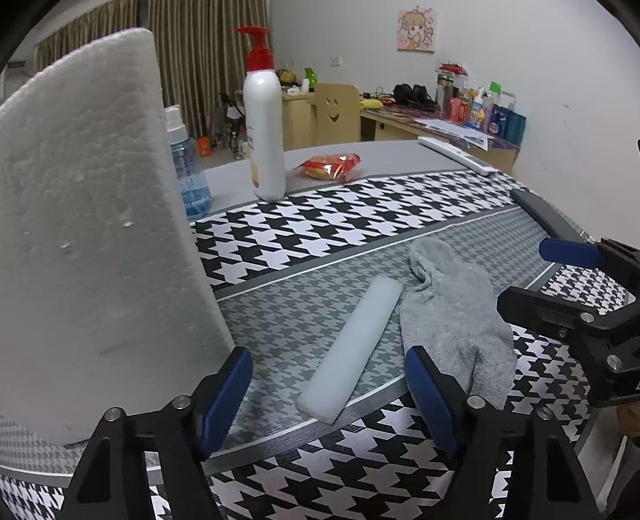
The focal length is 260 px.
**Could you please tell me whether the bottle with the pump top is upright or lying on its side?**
It is standing upright.

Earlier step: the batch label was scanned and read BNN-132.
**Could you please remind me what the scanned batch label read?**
The batch label read BNN-132.

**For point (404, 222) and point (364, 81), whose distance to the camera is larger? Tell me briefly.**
Probably point (364, 81).

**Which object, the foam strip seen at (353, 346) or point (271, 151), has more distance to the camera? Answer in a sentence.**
Point (271, 151) is further.

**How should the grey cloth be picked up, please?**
Pinch a raised fold and lift gently.

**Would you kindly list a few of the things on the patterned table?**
Pump bottle, snack packet, grey cloth, white bar

